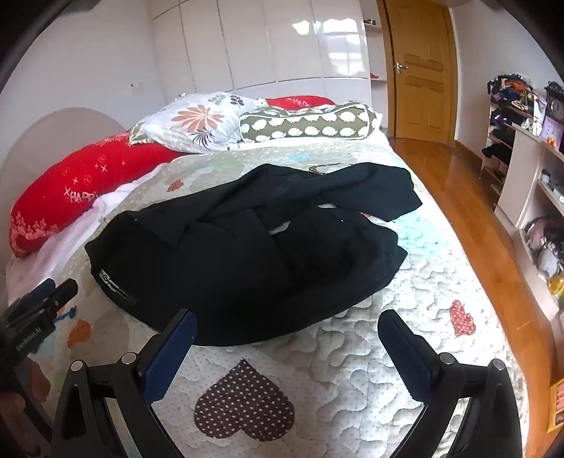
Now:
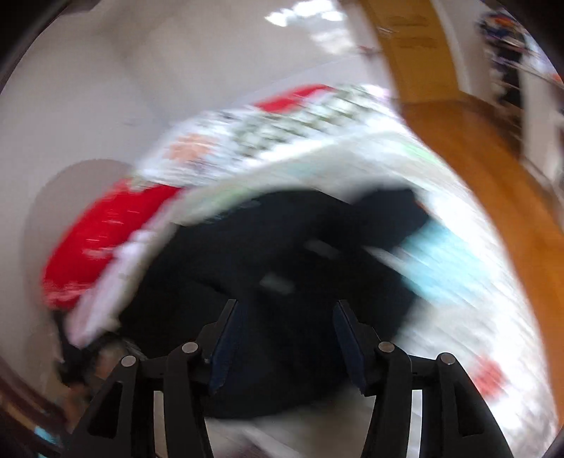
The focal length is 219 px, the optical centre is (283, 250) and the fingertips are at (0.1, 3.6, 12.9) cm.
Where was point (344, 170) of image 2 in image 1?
[341, 162]
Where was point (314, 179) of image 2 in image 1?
[314, 164]
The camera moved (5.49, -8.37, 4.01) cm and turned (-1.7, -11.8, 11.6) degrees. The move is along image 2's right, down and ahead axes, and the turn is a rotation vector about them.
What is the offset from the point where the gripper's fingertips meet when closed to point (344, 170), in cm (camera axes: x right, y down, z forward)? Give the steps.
Same point in image 1: (341, 162)
Lens distortion: too large to triangulate
Depth ≈ 32.0 cm
Right of the camera ≈ 9.7 cm
Down from the camera ≈ -12.6 cm
Offset = (right, down, depth) - fingertips = (9.7, -12.6, 32.0) - (0.1, 3.6, 12.9) = (9.6, -16.2, 19.1) cm
Is that point where the fingertips would close? no
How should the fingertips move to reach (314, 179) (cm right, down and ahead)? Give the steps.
Same point in image 1: (314, 164)
Lens distortion: too large to triangulate
Depth ≈ 34.1 cm
Right of the camera ≈ 5.1 cm
Down from the camera ≈ -11.5 cm
Offset = (right, down, depth) - fingertips = (5.1, -11.5, 34.1) - (0.1, 3.6, 12.9) = (5.0, -15.1, 21.2) cm
Is that point where the fingertips would close? no
